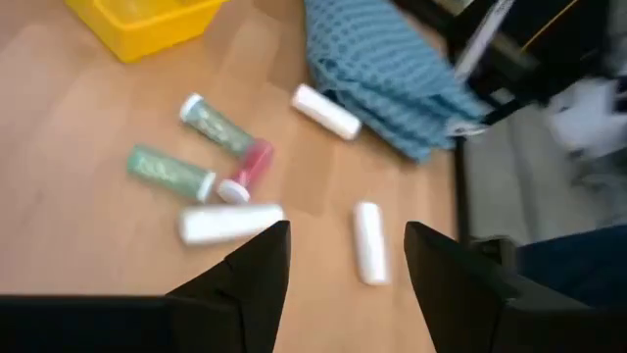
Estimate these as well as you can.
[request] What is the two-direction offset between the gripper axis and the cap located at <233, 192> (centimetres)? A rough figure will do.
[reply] Move the gripper 8 cm left and 5 cm down.
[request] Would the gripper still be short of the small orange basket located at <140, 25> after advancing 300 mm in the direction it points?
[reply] no
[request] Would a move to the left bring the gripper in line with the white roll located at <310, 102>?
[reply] yes
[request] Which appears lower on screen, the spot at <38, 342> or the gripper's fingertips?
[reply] In the picture, the spot at <38, 342> appears lower than the gripper's fingertips.
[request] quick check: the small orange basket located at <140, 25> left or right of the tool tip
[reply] left
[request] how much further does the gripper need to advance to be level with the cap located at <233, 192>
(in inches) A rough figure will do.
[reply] About 6 in.
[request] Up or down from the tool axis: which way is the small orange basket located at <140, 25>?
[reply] Move up.
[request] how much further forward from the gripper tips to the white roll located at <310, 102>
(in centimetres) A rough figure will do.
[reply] Roughly 26 cm.
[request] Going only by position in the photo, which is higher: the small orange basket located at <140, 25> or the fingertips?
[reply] In the photo, the small orange basket located at <140, 25> appears higher than the fingertips.
